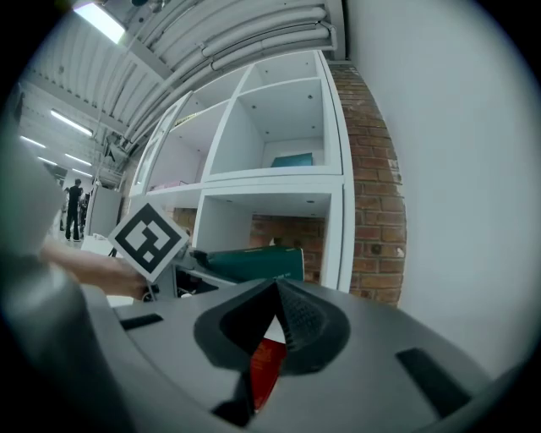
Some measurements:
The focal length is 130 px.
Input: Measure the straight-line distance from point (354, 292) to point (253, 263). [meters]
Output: 0.440 meters
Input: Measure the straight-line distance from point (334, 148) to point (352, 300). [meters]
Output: 0.216 meters
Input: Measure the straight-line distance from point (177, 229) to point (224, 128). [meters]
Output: 0.305 meters
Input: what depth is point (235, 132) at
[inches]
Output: 13.2 inches
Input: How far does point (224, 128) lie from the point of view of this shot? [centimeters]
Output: 29.0 centimeters
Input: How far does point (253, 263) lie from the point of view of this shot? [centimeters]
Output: 18.2 centimeters
